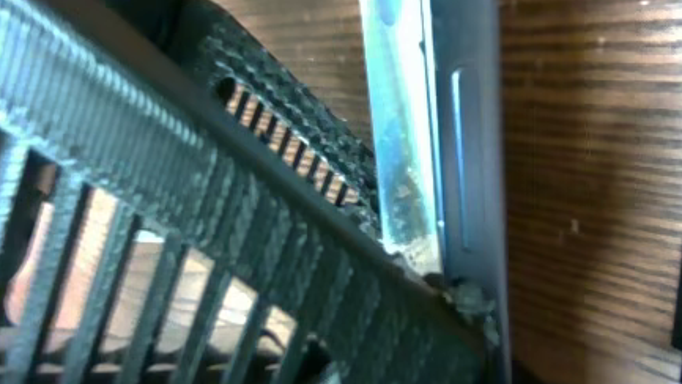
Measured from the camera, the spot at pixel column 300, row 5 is 15.9cm away.
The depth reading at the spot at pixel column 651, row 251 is 9.5cm.
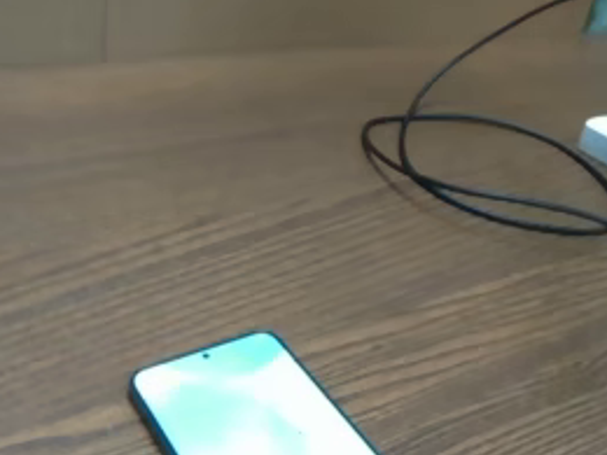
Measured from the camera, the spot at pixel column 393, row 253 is 46.7cm away.
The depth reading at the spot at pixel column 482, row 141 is 63.3cm.
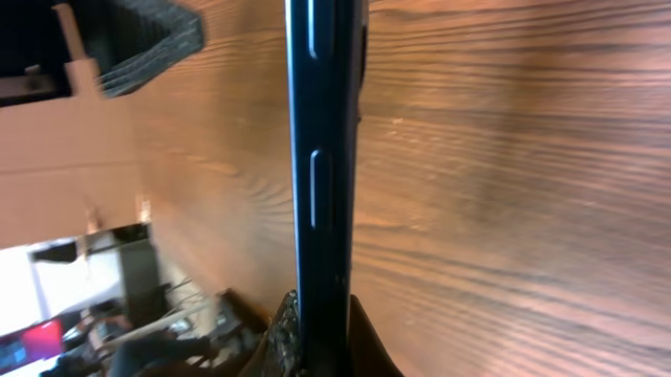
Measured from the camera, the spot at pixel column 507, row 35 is 18.9cm away.
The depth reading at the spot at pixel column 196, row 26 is 16.4cm.
